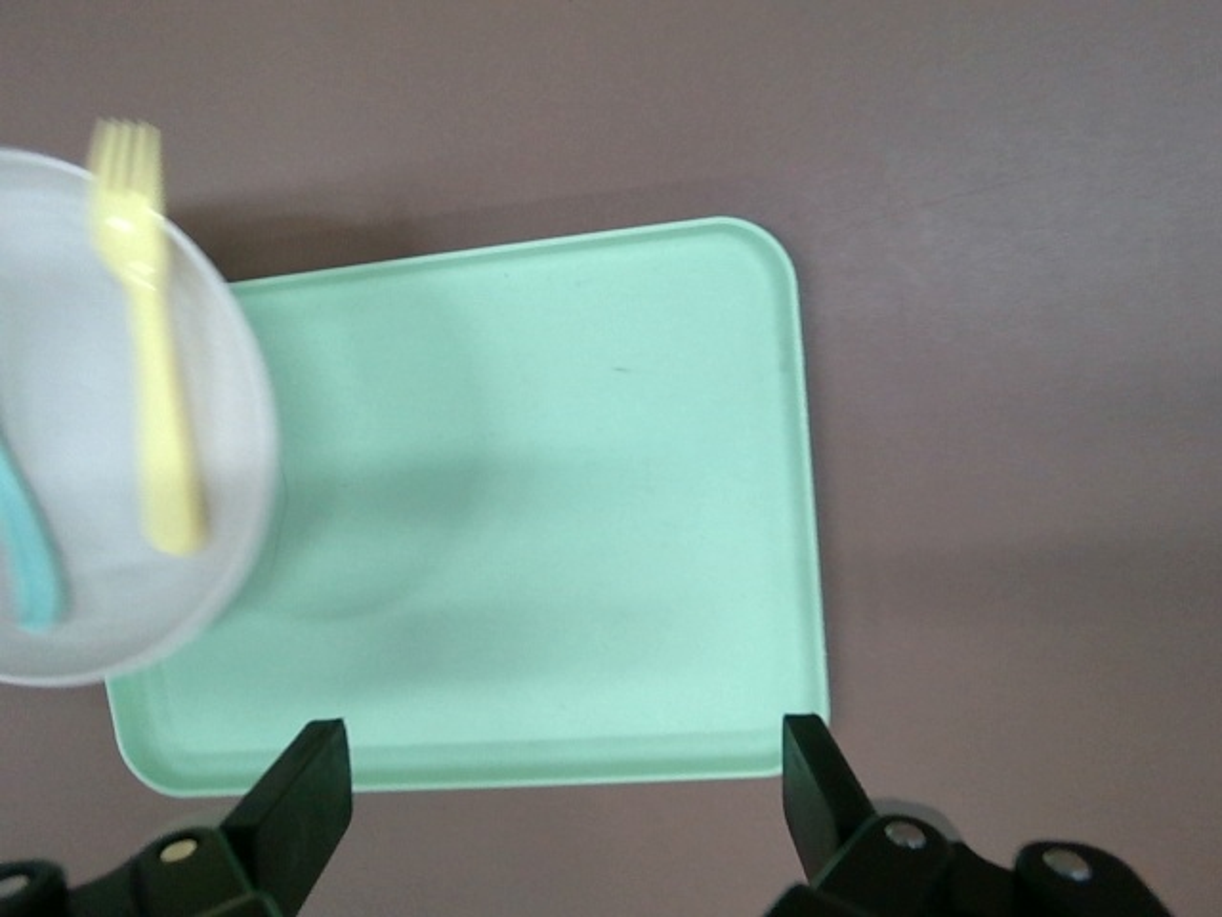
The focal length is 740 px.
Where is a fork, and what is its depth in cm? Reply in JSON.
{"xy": [167, 425], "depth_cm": 33.0}
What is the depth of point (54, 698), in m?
0.399
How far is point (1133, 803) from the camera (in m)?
0.344
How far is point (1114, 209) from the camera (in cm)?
31.0
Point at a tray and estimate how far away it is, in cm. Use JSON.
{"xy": [537, 568], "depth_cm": 35.9}
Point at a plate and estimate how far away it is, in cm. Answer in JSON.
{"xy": [138, 600], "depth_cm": 34.2}
